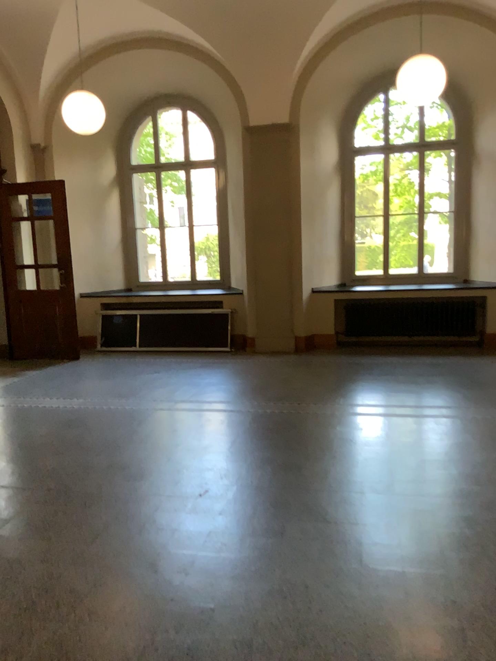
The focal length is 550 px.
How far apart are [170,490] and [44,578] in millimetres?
1041

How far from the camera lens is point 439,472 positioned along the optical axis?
3.62m

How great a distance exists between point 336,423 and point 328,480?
45.7 inches

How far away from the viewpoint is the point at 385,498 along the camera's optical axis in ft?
10.7

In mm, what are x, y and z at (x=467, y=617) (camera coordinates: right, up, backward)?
(890, -1186, -2209)

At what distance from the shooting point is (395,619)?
220 cm

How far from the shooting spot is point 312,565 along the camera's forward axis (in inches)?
102

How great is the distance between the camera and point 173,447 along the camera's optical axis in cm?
428

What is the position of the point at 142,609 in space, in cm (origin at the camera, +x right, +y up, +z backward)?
(-44, -121, -232)

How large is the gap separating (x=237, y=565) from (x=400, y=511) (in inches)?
40.9

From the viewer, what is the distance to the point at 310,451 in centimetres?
407

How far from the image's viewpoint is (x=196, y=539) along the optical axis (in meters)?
2.88

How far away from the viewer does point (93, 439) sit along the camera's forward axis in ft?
14.8

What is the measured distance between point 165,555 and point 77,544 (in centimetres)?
50

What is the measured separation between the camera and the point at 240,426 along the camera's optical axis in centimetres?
473

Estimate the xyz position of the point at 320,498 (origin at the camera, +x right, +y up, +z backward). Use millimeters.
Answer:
(442, -1055, -3299)
